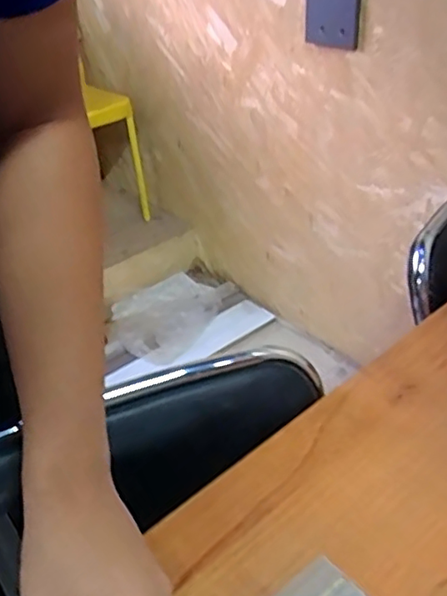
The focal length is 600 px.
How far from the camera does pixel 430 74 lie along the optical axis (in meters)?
1.078

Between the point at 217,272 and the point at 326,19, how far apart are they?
90.0 cm

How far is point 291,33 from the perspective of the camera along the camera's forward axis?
4.081 feet

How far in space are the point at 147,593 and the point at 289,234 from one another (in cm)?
129.1

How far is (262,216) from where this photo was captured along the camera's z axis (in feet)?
5.309

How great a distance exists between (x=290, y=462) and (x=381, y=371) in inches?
5.86

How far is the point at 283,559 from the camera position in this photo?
0.445 meters

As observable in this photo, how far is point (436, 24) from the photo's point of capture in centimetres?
103.3

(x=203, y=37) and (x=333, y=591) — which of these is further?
(x=203, y=37)

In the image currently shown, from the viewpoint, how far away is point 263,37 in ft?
4.301

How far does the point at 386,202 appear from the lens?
128.6 cm

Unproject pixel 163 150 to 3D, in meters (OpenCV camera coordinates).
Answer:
(-0.182, -0.451, 1.788)

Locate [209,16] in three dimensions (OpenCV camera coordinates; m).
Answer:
(-0.033, -0.682, 1.405)

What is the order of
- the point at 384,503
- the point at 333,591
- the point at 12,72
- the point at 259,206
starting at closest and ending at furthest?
the point at 12,72
the point at 333,591
the point at 384,503
the point at 259,206

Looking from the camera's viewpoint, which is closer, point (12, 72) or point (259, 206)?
point (12, 72)

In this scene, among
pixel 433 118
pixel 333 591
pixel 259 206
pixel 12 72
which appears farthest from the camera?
pixel 259 206

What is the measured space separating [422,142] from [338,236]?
1.130ft

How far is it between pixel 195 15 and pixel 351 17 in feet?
1.566

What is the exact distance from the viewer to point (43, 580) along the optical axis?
346 millimetres

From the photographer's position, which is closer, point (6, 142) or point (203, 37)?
point (6, 142)

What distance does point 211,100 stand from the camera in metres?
1.537

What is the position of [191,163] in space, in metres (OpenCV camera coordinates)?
(-0.095, -0.397, 1.738)

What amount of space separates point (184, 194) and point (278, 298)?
430mm
